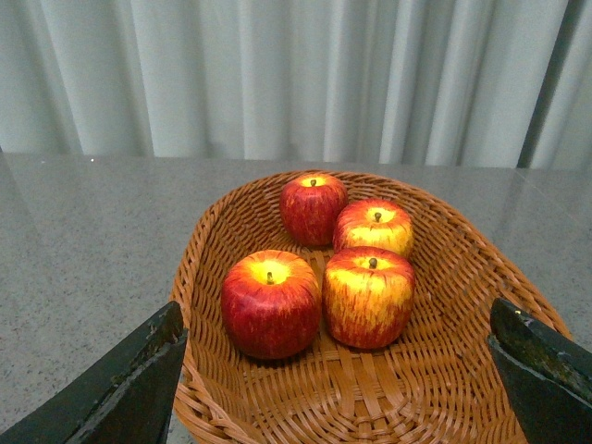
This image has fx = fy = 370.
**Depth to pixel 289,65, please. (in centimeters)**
61.3 cm.

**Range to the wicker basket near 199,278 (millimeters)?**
267 mm.

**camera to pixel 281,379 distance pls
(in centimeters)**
24.4 cm.

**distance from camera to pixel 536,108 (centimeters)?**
61.6 cm.

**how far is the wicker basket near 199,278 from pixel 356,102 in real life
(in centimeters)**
47.0 cm.

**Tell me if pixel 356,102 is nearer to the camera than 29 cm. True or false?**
False.

